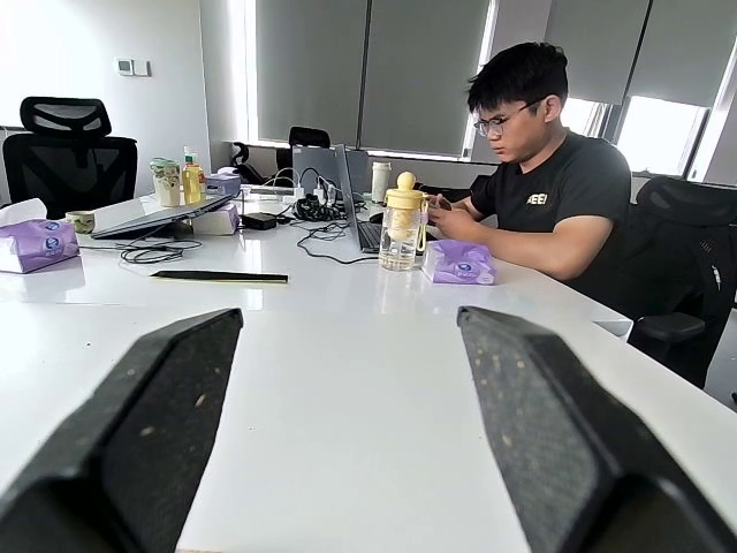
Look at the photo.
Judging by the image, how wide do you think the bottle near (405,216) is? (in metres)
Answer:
That'd be about 0.082 m.
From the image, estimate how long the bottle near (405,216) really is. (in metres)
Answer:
That's around 0.186 m.
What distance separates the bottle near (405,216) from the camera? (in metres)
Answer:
The camera is 0.677 m from the bottle near (405,216).
